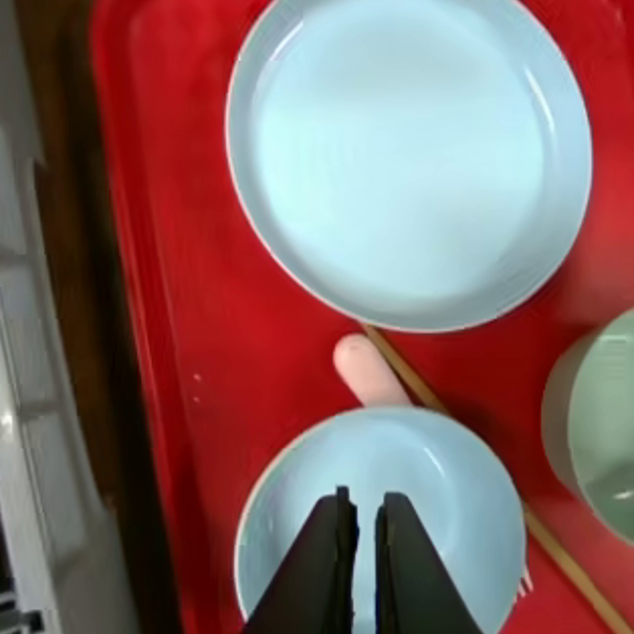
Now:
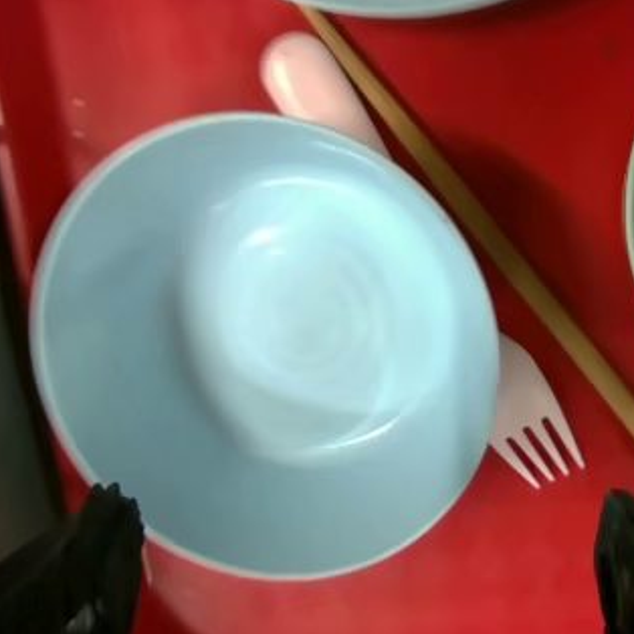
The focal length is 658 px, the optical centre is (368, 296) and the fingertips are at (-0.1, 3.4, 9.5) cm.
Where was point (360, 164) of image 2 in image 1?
[416, 419]
